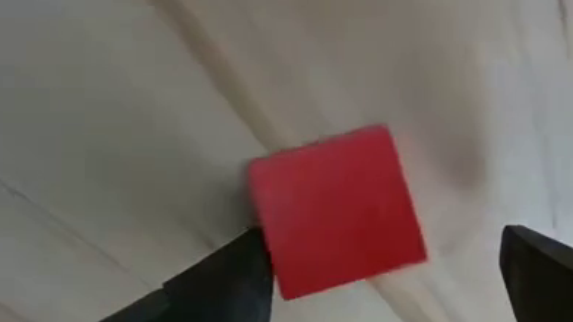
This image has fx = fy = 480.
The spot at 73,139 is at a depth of 96 millimetres.
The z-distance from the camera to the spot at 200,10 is 82 millimetres.
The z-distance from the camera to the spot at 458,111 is 97 millimetres.
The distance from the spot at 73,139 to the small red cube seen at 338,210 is 53 millimetres.
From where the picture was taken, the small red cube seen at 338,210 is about 99 millimetres away.
